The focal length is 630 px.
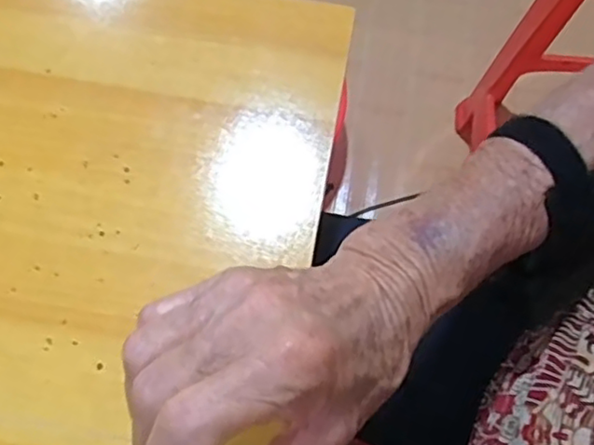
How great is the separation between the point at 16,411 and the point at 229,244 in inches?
5.46

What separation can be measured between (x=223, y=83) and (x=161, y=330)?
21.2 cm

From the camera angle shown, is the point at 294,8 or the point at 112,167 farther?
the point at 294,8

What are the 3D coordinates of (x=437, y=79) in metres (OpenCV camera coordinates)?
(0.229, -0.233, 1.009)

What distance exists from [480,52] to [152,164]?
772 millimetres

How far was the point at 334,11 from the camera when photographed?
0.431m

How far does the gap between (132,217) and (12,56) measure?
0.146 m

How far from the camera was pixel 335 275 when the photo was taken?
27.6 centimetres

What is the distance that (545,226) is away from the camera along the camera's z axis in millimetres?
308

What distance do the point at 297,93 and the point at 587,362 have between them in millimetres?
232

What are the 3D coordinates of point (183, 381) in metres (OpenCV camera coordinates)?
(-0.040, 0.055, 0.229)

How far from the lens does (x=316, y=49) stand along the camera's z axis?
42.2 cm

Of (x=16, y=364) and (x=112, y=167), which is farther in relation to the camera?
(x=112, y=167)

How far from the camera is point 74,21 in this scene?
1.395ft

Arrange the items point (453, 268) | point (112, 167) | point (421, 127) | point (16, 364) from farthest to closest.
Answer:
point (421, 127) → point (112, 167) → point (16, 364) → point (453, 268)

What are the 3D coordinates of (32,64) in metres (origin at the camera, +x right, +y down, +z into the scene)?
(-0.174, -0.104, 0.416)

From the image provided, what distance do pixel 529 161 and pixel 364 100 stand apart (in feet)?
2.284

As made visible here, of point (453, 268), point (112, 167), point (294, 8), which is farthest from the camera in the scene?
point (294, 8)

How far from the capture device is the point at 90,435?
334mm

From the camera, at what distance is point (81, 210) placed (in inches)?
14.90

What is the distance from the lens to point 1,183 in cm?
38.4

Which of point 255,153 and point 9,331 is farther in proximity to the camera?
point 255,153

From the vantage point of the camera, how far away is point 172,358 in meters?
0.237
